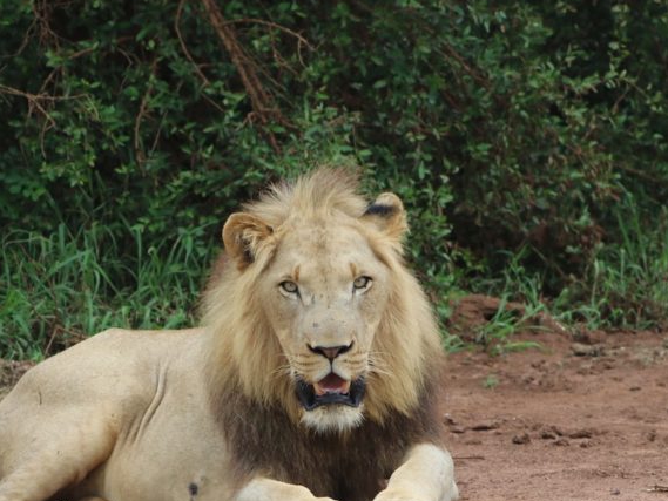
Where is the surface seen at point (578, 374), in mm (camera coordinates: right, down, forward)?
(1132, 577, 16488)

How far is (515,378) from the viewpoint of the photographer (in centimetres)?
1647

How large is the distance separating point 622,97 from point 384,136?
2.14m

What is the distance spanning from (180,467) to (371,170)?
5.85m

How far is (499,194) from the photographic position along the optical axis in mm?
18700

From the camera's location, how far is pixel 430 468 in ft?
33.8

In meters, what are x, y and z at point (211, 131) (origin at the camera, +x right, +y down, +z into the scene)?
(-0.60, -0.59, 17.60)

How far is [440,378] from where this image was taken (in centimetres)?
1121

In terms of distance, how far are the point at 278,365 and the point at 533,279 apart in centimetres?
870

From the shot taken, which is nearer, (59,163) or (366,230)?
(366,230)

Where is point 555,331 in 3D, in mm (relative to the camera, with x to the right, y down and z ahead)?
(1127, 412, 18069)

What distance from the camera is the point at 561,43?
21022mm

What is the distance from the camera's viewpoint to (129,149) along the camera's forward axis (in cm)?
1798

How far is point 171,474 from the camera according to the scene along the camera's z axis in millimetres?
11045

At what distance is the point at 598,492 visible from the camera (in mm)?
11110

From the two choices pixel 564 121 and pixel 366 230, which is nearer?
pixel 366 230

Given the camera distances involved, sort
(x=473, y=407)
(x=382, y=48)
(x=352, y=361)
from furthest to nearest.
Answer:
(x=382, y=48) → (x=473, y=407) → (x=352, y=361)

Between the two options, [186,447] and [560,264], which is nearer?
[186,447]

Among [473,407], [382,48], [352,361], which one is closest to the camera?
[352,361]

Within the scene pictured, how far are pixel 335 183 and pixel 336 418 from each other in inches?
39.8

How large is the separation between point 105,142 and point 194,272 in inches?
30.9

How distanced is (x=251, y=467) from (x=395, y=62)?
8088mm

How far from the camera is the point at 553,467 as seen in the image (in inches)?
490
